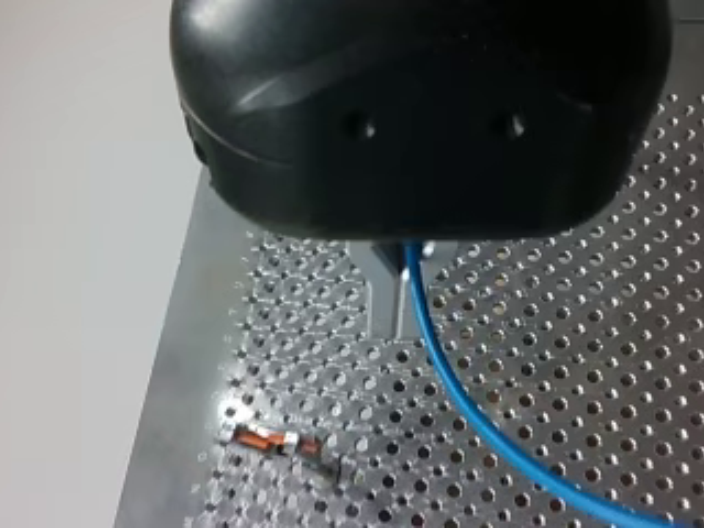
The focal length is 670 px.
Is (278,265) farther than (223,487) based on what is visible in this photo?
Yes

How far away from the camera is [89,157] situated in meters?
0.56

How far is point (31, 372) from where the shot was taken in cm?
48.5

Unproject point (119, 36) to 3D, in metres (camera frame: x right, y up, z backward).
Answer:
(-0.212, 0.208, -0.615)

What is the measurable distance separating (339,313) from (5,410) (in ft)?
0.82

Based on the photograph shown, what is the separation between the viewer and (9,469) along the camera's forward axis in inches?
18.00

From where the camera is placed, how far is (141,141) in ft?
1.83

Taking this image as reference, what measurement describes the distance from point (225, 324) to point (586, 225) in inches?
10.20

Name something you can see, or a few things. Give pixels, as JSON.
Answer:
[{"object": "blue cable", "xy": [463, 405]}]

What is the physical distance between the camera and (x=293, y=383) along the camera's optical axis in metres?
0.45

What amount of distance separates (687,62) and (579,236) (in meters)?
0.16

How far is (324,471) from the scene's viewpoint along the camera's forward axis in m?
0.40

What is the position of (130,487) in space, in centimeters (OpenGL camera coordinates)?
(-14.4, -14.6, -43.2)

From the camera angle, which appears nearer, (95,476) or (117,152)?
(95,476)

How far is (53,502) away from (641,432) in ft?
1.25

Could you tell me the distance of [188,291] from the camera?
482mm

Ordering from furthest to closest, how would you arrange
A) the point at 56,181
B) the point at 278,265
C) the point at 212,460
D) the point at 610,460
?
1. the point at 56,181
2. the point at 278,265
3. the point at 212,460
4. the point at 610,460

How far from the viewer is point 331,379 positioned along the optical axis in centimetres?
44.3
